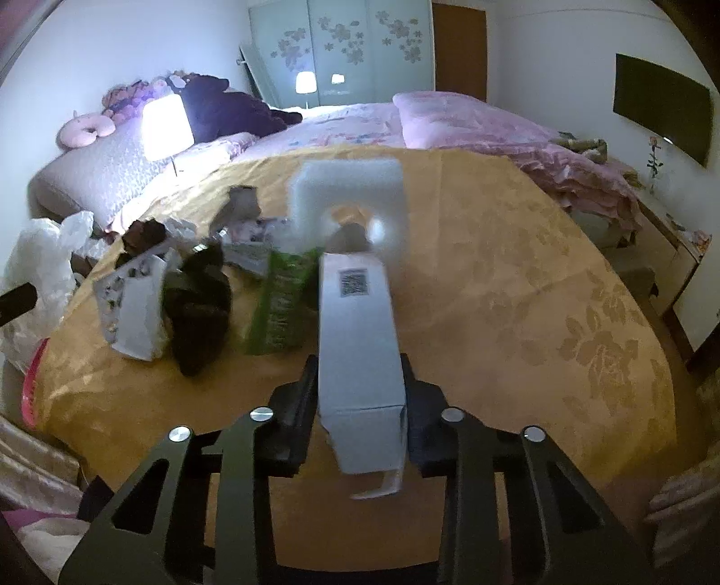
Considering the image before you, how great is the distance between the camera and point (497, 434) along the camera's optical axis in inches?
2.72

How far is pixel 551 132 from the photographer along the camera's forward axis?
33.49 inches

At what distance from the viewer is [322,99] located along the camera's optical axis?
2833mm

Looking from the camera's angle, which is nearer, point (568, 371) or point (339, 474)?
point (339, 474)

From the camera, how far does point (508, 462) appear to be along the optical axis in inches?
2.37

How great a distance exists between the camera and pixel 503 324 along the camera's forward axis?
0.514 feet

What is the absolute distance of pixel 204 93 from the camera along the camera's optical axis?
1052mm

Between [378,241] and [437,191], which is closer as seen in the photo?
[378,241]

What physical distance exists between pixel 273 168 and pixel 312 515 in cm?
41.1

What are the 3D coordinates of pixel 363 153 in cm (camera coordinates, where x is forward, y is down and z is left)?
(38.5, -21.8, -0.9)

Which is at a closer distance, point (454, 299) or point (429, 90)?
point (454, 299)

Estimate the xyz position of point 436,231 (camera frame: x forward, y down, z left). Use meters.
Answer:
(0.227, -0.056, -0.068)

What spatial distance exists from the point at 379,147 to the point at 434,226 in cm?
25.1

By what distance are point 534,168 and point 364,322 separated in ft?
2.33

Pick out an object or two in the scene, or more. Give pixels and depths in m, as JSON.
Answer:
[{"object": "white blister sheet", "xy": [133, 306], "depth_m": 0.152}, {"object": "black crumpled wrapper", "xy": [198, 311], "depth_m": 0.135}, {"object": "long white carton", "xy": [358, 333], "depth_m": 0.104}, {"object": "green packet", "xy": [279, 302], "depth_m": 0.137}, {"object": "white foam block", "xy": [347, 194], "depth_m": 0.137}]

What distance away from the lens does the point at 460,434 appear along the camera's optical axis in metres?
0.07

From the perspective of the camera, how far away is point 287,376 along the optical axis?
0.465 ft

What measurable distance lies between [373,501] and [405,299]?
0.12 m
